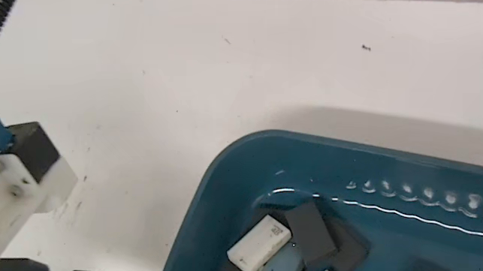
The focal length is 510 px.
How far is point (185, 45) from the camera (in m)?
0.536
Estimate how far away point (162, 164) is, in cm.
47.8
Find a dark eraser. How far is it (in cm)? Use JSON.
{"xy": [306, 225], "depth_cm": 38.0}
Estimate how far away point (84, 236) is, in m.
0.469
